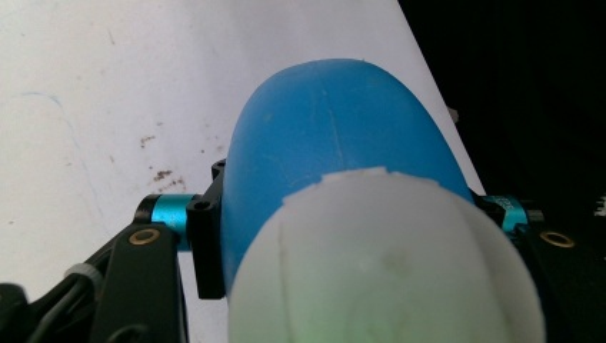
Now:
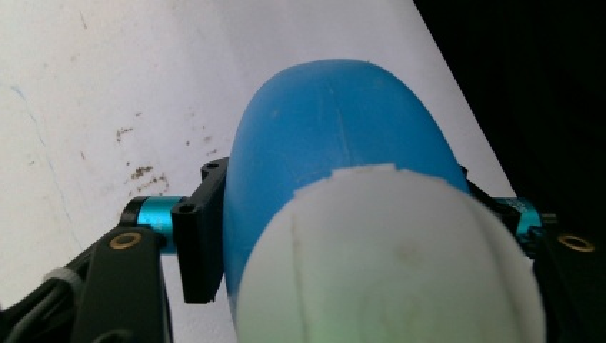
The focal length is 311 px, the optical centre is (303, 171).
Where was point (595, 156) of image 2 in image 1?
[575, 170]
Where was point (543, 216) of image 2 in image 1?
on the gripper
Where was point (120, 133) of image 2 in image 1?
[144, 140]
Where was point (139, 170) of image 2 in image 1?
[160, 174]
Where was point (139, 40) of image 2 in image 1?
[160, 56]
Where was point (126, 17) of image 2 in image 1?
[149, 35]
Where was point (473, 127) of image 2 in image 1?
[458, 145]
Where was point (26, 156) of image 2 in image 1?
[64, 158]
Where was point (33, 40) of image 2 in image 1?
[68, 55]
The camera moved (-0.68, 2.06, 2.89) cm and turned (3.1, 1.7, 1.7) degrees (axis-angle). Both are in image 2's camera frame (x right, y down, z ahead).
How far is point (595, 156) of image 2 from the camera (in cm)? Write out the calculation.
Same point in image 1: (575, 170)
Lens distortion: small
Without the rotation = (575, 170) rotated by (-3.1, -1.7, -1.7) degrees = (559, 179)
Shift in x = 559 - 595 = -36 px
Pixels from centre = 559 - 303 = 256 px
Depth = (focal length * move right - pixels from centre * move ahead) / shift = (311 * (-0.68) - 256 * 2.89) / (-36) = (-211.48 - 739.84) / (-36) = -951.32 / (-36) = 26.4 cm
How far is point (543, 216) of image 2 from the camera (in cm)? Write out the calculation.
Same point in image 1: it moves with the camera, so can't triangulate
Depth ≈ 9.5 cm
